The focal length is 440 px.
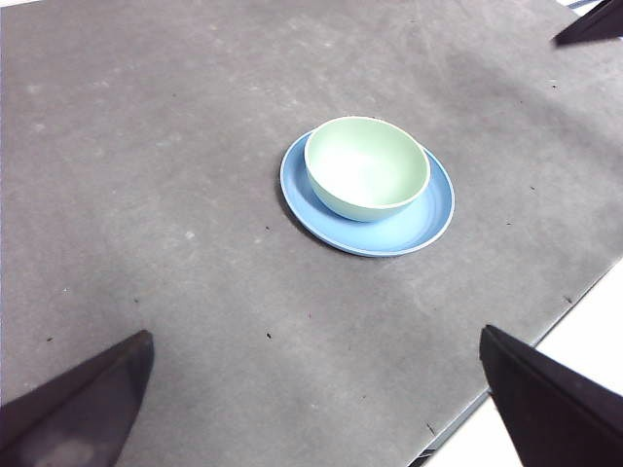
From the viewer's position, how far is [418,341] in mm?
420

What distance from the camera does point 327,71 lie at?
2.169 ft

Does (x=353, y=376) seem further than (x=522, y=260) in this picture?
No

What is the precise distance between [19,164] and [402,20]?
0.637m

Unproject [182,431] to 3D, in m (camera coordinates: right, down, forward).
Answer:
(-0.106, 0.154, 0.345)

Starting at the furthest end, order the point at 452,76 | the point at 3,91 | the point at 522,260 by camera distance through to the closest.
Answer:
1. the point at 452,76
2. the point at 3,91
3. the point at 522,260

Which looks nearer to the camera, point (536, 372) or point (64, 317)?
point (536, 372)

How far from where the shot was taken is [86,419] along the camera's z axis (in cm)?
9.2

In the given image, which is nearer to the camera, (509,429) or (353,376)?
(509,429)

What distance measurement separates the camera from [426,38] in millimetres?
761

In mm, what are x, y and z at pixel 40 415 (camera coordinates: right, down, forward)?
(-50, 33, 80)

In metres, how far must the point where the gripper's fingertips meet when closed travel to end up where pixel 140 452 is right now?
0.283

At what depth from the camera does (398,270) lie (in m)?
0.465

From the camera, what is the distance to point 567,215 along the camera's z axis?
1.816 feet

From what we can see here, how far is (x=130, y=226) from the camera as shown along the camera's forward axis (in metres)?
0.448

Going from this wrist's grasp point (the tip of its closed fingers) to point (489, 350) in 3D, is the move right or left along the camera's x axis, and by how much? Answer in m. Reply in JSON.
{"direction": "right", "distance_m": 0.043}

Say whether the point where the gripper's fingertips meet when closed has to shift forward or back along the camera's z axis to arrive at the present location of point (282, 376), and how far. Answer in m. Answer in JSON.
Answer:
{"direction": "forward", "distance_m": 0.258}

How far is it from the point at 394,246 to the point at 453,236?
0.265 feet

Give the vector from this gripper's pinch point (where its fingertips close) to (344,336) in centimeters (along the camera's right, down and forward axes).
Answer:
(2.3, 6.6, 28.8)

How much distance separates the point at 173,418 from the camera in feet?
1.147

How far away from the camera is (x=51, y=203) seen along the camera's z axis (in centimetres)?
45.1

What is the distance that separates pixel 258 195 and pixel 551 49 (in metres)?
0.645

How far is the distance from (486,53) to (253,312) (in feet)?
2.039

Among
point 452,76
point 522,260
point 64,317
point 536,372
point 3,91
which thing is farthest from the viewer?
point 452,76

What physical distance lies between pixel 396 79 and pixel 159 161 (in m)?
0.378

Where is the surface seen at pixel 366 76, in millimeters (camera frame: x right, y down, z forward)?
(72, -239, 670)

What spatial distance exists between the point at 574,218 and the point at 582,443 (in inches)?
21.50
